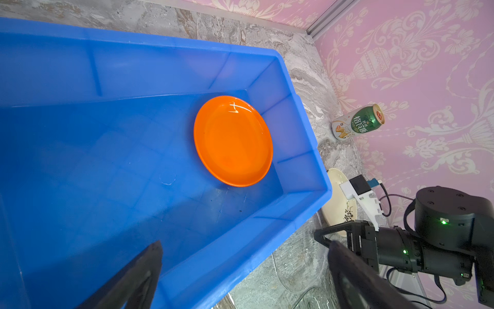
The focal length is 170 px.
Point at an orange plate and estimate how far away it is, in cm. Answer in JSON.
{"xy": [232, 140], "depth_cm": 29.7}
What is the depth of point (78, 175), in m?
0.185
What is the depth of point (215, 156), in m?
0.271
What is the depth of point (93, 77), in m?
0.180
